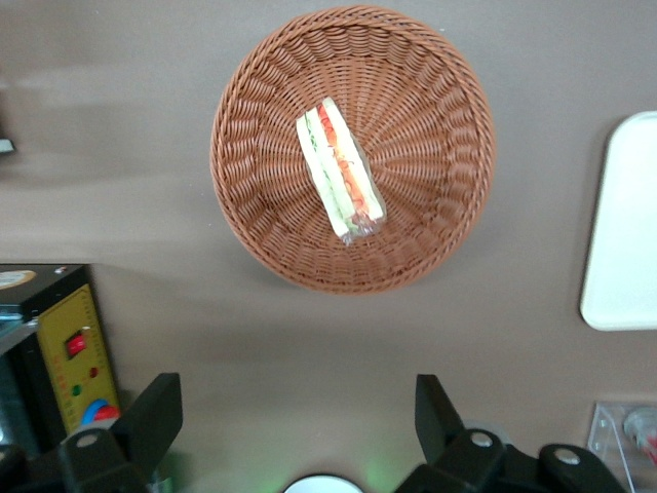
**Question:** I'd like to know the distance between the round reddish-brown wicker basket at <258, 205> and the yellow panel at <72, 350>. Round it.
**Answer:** Approx. 11 inches

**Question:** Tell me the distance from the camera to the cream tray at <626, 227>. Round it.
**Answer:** Approx. 19 inches

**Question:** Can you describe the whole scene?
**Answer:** A grey surface is seen from above, with a round brown woven basket near the top holding a wrapped sandwich. A black device with a yellow panel sits at the left, while a white flat object with rounded corners and a clear plastic item are partly visible at the right. Two black gripper fingers reach in from the bottom edge.

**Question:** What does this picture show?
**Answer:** It shows a grey surface seen from above, with a wrapped sandwich in a round wicker basket, part of a white tray-like object, a device with a yellow panel, and black gripper parts along the bottom edge.

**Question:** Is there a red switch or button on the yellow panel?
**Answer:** Yes, the yellow panel has a red switch on it.

